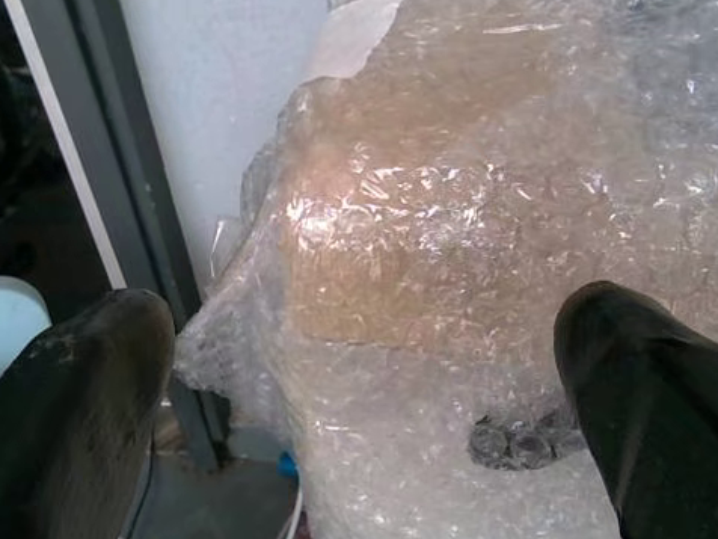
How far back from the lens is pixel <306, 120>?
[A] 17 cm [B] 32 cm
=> [A] 17 cm
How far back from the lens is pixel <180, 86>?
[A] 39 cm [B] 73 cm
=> [B] 73 cm
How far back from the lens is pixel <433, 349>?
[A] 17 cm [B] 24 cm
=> [A] 17 cm
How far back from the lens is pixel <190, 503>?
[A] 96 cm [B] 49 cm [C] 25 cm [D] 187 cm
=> [A] 96 cm
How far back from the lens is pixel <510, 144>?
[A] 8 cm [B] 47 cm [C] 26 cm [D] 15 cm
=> [D] 15 cm
